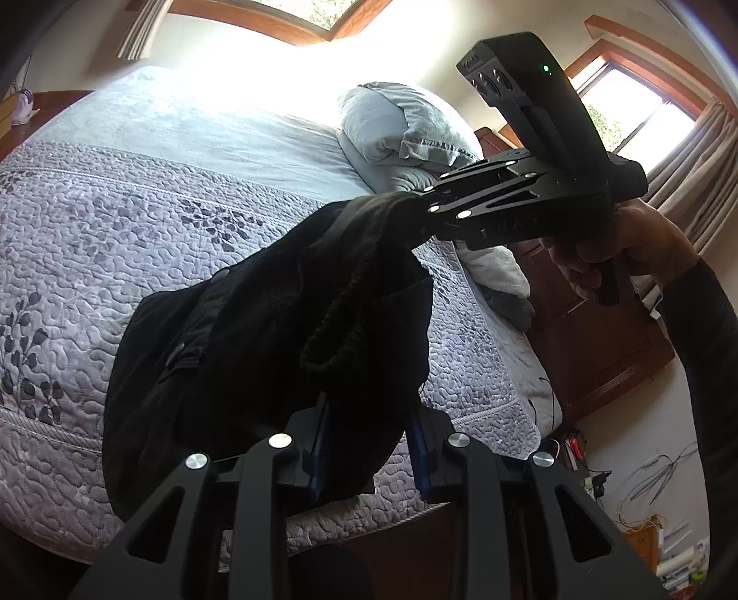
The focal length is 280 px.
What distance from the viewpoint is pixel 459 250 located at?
1.074 m

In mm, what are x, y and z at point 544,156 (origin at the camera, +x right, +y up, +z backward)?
(105, 93, -124)

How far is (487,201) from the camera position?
124 mm

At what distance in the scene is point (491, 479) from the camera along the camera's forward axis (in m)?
0.060

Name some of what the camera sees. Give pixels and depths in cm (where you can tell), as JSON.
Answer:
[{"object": "pale blue sheet", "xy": [207, 120], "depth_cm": 70.2}, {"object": "black pants", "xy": [258, 341]}, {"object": "wooden cabinet", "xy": [599, 341], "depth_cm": 91.2}]

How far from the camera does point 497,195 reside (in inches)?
5.10

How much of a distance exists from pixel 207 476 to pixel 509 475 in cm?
8.3

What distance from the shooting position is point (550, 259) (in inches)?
45.18

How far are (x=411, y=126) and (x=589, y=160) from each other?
102.8 cm

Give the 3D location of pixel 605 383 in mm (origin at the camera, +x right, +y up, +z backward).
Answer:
(1004, -298, -857)

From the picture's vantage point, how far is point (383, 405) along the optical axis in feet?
0.352

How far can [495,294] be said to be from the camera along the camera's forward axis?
1019 mm

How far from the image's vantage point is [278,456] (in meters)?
0.070

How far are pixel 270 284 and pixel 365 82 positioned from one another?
1.597 metres

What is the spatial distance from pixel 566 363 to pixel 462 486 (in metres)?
1.273

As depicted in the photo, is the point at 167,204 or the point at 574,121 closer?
the point at 574,121

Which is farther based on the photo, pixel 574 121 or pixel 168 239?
pixel 168 239

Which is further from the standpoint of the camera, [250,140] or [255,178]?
[250,140]
